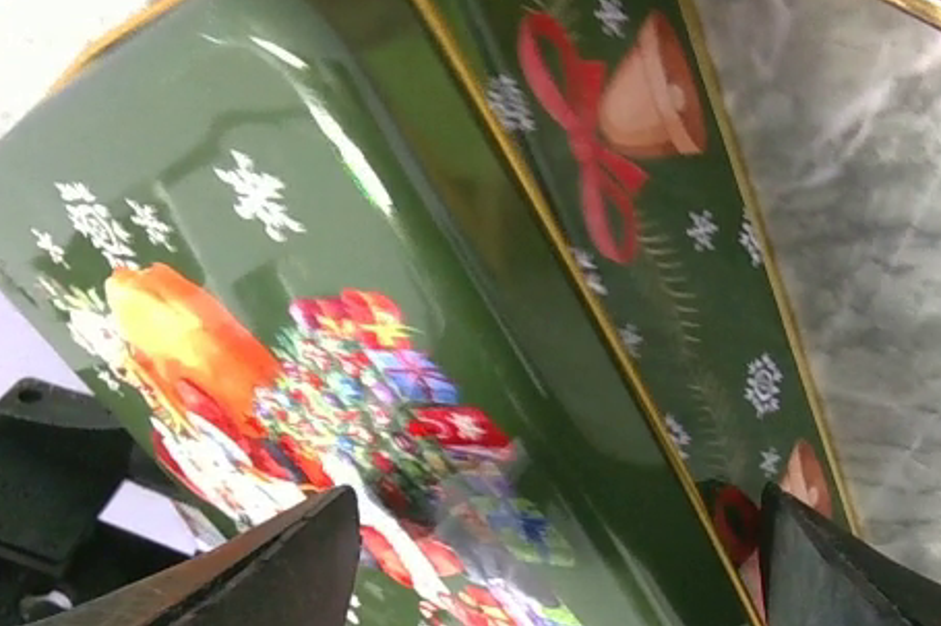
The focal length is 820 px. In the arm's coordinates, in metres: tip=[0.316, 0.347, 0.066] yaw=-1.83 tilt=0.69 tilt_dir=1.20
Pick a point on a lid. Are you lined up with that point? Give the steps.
Lid: at (319, 288)
Going straight down, the gripper lands at: (553, 507)
Error right in the image ≈ -0.029 m
Error up in the image ≈ 0.046 m
Image right, in the arm's axes = (cos(yaw), sin(yaw)) = (cos(-1.83), sin(-1.83)) = (-0.256, -0.967)
Image up, in the arm's axes = (-sin(yaw), cos(yaw)) = (0.967, -0.256)
Move = error right × image right + error up × image up = -0.029 × (-0.256, -0.967) + 0.046 × (0.967, -0.256) = (0.052, 0.016) m
Goal = tip + move = (0.316, 0.347) + (0.052, 0.016) = (0.368, 0.363) m
Distance to move = √(0.052² + 0.016²) = 0.054 m
Lined up (within 0.02 m)? 0.054 ≥ 0.02, so no
